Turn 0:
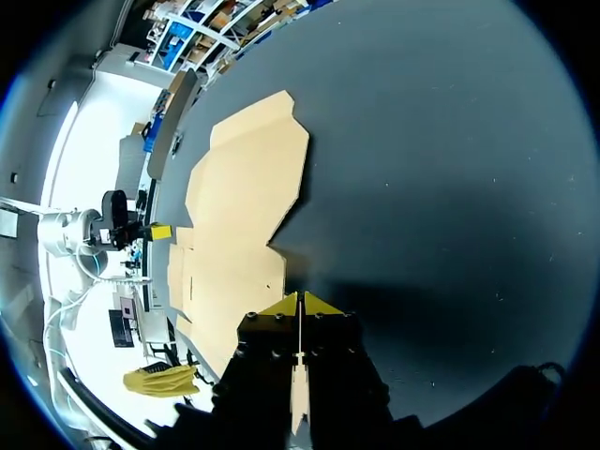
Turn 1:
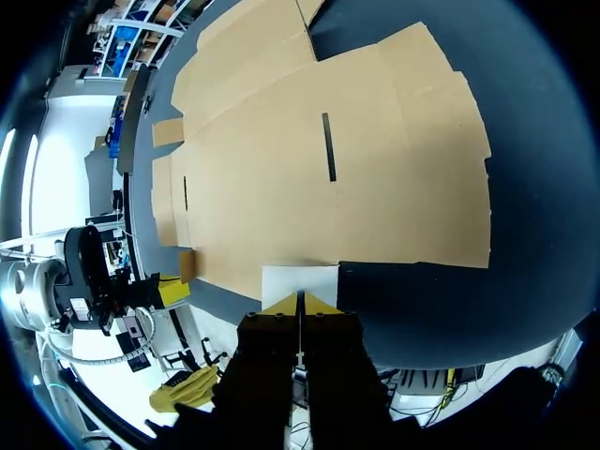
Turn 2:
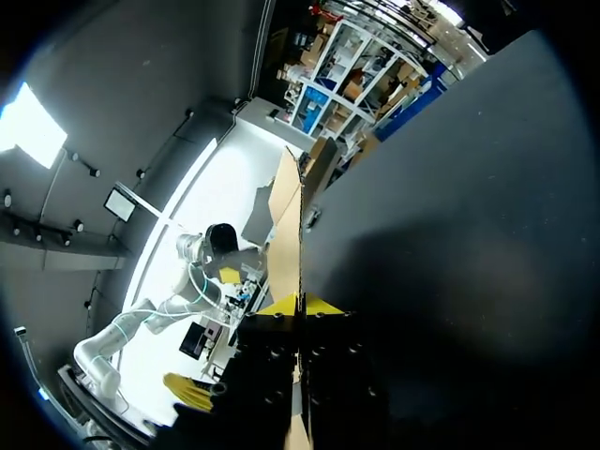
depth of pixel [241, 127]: 363.8 cm.
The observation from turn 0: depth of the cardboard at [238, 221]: 21.6 cm.
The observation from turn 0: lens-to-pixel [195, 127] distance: 43.1 cm.
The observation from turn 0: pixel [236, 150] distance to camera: 24.7 cm.
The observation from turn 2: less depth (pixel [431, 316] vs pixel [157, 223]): Pixel [431, 316].
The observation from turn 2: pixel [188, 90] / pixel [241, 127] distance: 144.7 cm.
